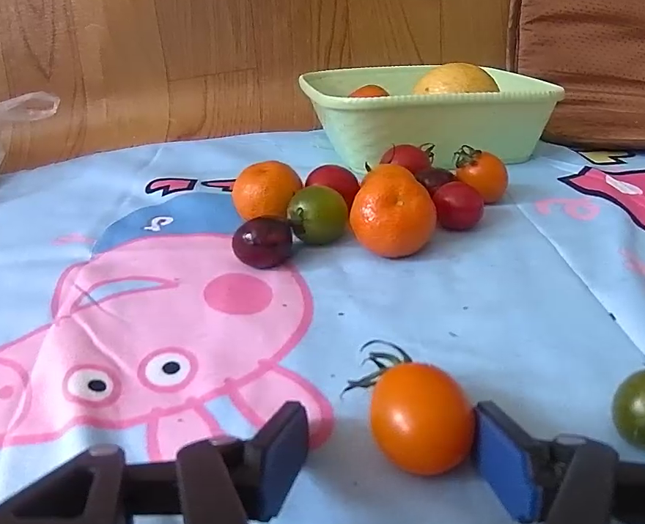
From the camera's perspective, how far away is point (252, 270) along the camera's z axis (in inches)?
10.07

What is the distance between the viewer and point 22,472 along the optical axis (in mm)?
155

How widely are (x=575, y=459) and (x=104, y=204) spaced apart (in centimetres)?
33.9

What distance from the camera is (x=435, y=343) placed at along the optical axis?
19.9 cm

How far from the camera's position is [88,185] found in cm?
39.3

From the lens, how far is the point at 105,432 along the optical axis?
169mm

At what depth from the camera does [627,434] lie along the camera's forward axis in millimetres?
140

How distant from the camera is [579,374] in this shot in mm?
175

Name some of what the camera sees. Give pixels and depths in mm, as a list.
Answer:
- orange tomato (422, 419): 134 mm
- cartoon-pig tablecloth (531, 298): 217 mm
- pale green bowl (432, 119): 327 mm
- brown cushion (640, 27): 466 mm

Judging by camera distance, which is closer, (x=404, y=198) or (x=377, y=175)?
(x=404, y=198)

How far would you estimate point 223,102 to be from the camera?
51.1 cm

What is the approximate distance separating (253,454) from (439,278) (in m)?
0.149

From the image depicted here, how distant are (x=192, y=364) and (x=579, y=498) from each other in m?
0.156

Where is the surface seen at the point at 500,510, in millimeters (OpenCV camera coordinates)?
(48, 69, 134)

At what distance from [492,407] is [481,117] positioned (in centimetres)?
24.3

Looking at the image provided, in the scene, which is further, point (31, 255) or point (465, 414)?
point (31, 255)

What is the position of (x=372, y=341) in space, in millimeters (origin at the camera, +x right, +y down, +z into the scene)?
(19, 30, 203)

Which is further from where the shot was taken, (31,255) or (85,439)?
(31,255)
